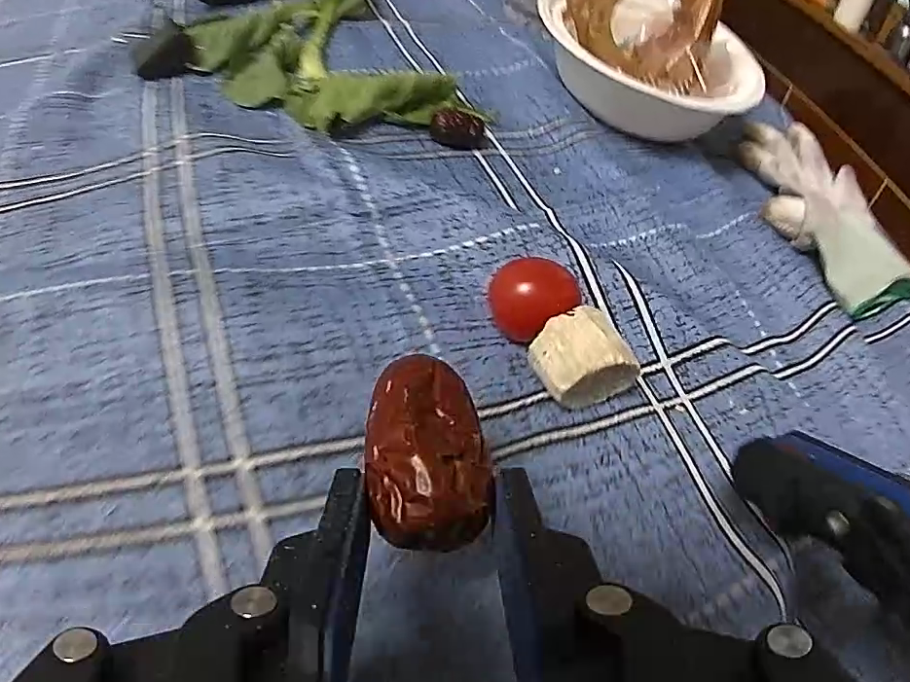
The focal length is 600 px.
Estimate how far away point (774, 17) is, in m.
0.660
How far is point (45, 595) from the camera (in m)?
0.121
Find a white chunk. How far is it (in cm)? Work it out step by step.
Location: (582, 362)
Edges: (543, 383), (619, 335)
Apparent span = √((619 − 543)² + (383 − 335)²) = 90 px
True span ≈ 2.8 cm
Distance from the camera = focal length × true span ÷ apparent span = 600 × 2.8 ÷ 90 = 18.7 cm
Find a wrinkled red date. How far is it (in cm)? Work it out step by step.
Location: (425, 454)
Edges: (365, 452), (487, 452)
Apparent span = 487 − 365 = 122 px
True span ≈ 2.4 cm
Distance from the camera = focal length × true span ÷ apparent span = 600 × 2.4 ÷ 122 = 11.8 cm
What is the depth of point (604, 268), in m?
0.230
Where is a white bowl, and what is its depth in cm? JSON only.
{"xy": [626, 103], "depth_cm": 30.6}
